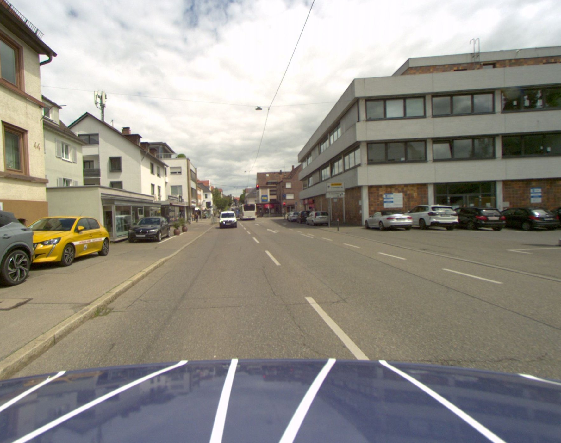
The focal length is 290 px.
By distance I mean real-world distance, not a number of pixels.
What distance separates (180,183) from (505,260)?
44.1m

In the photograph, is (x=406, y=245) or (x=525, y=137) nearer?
(x=406, y=245)

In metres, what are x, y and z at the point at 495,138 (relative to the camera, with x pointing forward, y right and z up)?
(26.18, 16.87, 6.70)

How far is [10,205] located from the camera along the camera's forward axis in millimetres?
7802

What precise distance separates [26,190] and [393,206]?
24.7 m

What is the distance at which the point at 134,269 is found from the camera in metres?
7.68

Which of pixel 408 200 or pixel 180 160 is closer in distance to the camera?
pixel 408 200

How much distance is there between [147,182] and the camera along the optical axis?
103ft

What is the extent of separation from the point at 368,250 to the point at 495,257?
147 inches

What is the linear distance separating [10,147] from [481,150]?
3688 cm

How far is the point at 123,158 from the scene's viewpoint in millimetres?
29121

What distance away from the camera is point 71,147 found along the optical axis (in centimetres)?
2074

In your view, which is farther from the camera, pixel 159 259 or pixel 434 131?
pixel 434 131

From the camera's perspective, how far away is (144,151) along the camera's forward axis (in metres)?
30.2

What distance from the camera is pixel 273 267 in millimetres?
8494

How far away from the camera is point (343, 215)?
1248 inches

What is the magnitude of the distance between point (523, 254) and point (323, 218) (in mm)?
18450

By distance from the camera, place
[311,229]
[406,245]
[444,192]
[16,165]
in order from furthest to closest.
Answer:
1. [444,192]
2. [311,229]
3. [406,245]
4. [16,165]

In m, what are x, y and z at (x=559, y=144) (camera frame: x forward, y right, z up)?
(27.26, 22.11, 6.30)

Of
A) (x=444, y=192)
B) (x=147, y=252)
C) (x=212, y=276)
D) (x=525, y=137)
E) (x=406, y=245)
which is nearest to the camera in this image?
(x=212, y=276)

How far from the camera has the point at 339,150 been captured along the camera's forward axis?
29607 mm

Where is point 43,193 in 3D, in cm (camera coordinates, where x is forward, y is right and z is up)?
(938, -879, 104)

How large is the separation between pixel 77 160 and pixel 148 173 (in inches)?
421
